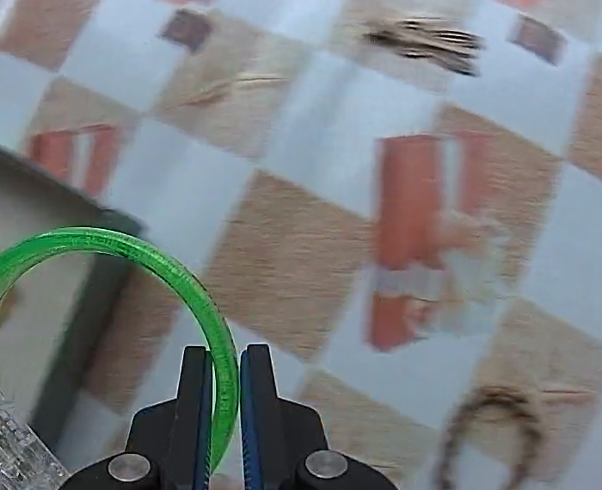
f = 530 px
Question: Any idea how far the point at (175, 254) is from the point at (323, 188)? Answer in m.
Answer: 0.073 m

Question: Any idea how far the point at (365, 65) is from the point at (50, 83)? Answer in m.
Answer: 0.167 m

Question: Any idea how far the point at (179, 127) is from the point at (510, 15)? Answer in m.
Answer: 0.176 m

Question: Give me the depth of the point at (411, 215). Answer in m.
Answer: 0.227 m

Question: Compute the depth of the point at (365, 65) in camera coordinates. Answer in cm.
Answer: 23.9 cm

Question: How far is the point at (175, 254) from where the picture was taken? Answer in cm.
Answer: 23.6 cm

